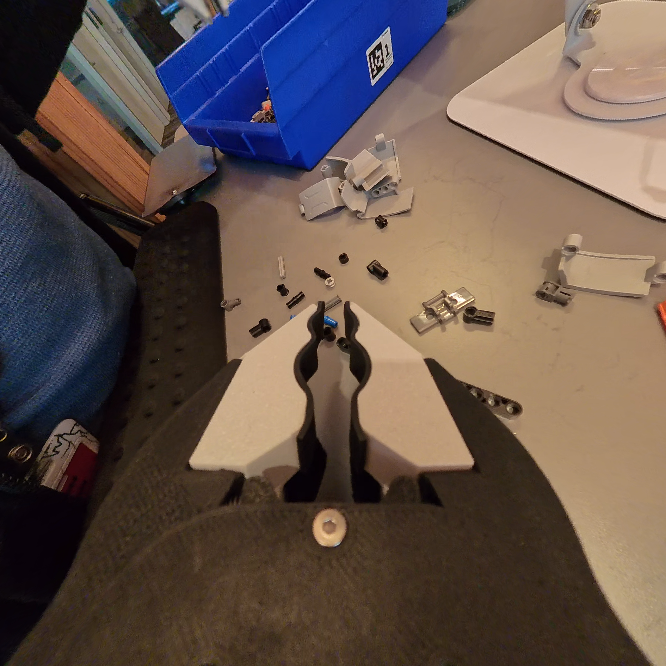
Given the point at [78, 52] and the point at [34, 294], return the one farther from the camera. The point at [78, 52]
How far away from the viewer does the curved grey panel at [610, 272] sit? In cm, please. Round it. About 15 cm
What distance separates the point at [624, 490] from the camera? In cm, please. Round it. About 11 cm
